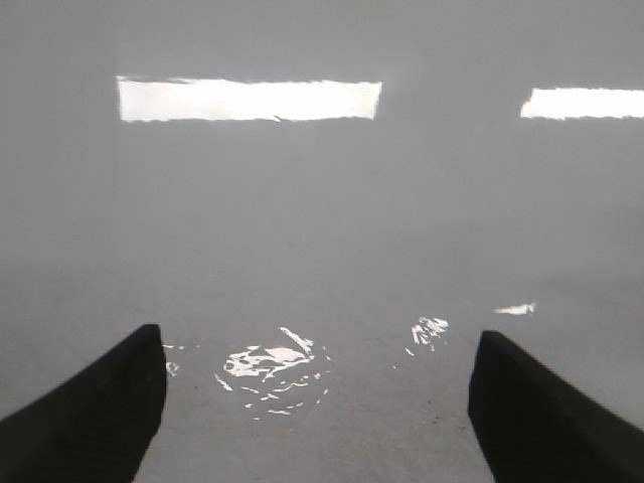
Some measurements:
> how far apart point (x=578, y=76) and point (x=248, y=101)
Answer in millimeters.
Just about 273 mm.
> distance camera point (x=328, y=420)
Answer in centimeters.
Close to 27.9 cm.
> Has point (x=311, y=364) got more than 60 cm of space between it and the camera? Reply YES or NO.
NO
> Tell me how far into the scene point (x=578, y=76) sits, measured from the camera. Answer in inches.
It's roughly 15.8 in from the lens.
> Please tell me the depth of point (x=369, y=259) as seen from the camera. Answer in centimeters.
Point (x=369, y=259) sits about 30.7 cm away.
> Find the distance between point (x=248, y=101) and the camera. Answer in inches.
It's roughly 11.7 in from the lens.
